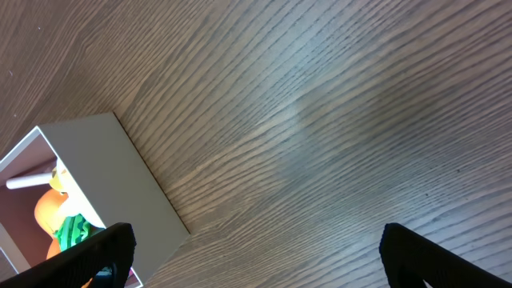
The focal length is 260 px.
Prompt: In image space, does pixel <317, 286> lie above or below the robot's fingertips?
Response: below

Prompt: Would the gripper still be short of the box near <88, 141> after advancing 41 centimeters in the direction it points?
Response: nope

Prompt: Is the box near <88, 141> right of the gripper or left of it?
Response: left

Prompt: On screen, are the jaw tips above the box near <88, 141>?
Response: nope

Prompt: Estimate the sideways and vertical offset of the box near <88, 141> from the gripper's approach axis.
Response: left by 18.0 centimeters / down by 4.3 centimeters

